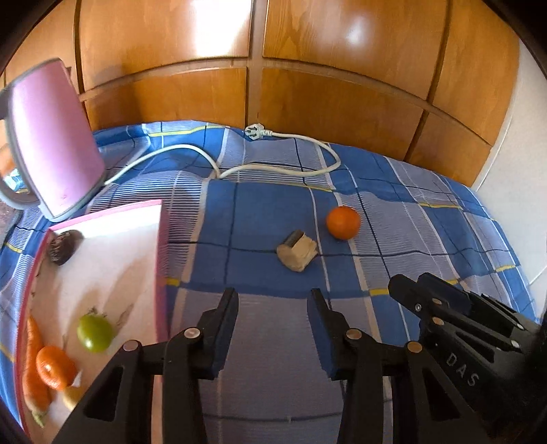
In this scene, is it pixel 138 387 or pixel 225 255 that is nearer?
pixel 138 387

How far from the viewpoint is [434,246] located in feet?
0.798

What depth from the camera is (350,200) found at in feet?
0.924

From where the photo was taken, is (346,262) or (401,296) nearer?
(401,296)

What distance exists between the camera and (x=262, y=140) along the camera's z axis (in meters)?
0.355

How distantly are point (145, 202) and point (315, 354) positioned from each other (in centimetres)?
21.5

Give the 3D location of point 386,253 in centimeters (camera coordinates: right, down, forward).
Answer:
(13.8, 1.9, 22.7)

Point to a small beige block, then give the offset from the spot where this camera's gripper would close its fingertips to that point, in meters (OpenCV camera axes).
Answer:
(296,254), offset (0.023, -0.019, 0.056)

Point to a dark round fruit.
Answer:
(62,247)

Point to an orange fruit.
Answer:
(55, 367)

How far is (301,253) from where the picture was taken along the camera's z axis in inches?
7.37

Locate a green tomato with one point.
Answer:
(95, 332)

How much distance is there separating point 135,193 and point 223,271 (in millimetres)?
164

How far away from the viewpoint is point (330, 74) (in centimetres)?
29.1

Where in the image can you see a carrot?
(34, 369)

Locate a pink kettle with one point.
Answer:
[48,143]

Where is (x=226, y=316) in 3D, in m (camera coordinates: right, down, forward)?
(-0.022, 0.038, 0.097)

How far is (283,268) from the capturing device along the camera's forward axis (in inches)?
7.87

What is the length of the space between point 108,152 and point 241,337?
442 millimetres

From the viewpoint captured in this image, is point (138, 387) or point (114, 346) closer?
point (138, 387)

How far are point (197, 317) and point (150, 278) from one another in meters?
0.058

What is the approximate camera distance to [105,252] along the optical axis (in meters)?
0.178

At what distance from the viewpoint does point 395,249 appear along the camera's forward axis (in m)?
0.231
